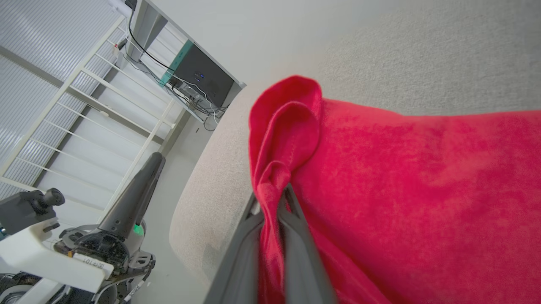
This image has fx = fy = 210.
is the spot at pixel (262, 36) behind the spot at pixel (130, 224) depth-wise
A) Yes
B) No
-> A)
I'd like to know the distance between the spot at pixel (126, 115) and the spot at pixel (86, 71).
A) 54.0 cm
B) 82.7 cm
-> A)
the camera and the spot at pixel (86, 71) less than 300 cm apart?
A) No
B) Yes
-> B)
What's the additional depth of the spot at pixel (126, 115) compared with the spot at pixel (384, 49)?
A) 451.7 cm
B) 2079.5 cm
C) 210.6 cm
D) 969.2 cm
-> C)
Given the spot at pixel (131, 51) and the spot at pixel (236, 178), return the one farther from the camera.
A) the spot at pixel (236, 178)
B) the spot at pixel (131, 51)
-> B)
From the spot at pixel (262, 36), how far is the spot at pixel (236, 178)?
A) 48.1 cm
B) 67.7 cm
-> B)
